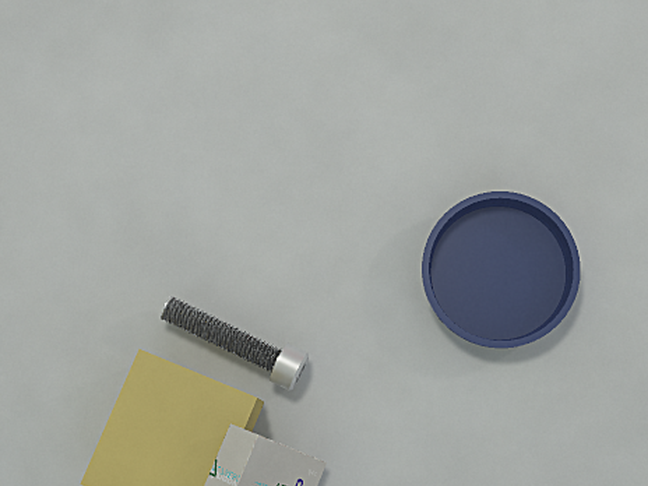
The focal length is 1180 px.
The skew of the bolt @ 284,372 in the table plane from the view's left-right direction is 26 degrees.
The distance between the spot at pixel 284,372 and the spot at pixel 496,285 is 0.137 m.
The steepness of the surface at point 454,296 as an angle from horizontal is 0 degrees.
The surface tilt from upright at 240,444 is 57 degrees.
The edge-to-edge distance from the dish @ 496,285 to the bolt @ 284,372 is 0.077 m.
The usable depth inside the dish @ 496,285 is 0.014 m.
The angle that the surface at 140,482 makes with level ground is 0 degrees.
